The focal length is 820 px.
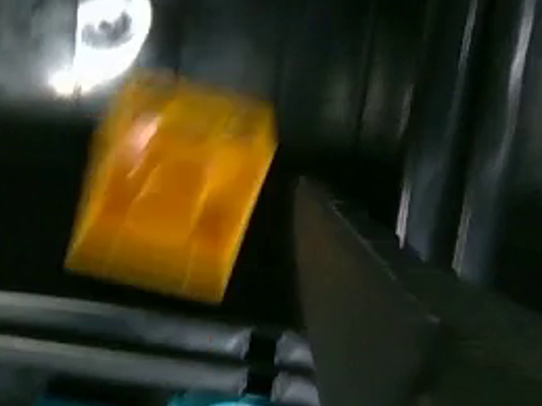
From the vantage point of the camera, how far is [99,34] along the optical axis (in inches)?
9.66

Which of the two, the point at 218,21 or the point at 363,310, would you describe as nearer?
the point at 363,310

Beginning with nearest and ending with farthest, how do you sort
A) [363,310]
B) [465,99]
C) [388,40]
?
[363,310], [465,99], [388,40]

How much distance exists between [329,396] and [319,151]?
0.140 meters

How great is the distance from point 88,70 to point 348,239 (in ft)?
0.513

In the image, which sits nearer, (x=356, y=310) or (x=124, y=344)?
(x=356, y=310)

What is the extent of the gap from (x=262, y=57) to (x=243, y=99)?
0.014 metres

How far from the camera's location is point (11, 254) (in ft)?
0.684

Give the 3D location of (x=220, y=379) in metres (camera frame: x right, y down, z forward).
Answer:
(-0.012, 0.041, 0.199)

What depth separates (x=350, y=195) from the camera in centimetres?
26.3

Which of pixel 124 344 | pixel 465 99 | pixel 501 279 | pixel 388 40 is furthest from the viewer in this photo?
pixel 501 279

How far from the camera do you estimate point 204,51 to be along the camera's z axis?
24.7 centimetres

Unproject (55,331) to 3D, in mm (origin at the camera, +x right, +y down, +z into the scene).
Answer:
(-52, 31, 197)

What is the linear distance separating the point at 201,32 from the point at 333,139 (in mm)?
52

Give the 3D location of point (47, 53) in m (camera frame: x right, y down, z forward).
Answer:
(-0.070, -0.046, 0.247)

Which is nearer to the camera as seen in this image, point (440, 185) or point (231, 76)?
point (440, 185)

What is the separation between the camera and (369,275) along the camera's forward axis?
0.104m

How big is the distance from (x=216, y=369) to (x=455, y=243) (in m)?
0.062

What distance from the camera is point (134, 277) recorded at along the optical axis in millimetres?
200

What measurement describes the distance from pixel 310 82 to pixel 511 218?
0.075 m

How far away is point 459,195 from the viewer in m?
0.181

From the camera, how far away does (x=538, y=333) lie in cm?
8.7

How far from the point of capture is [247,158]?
19.5 centimetres
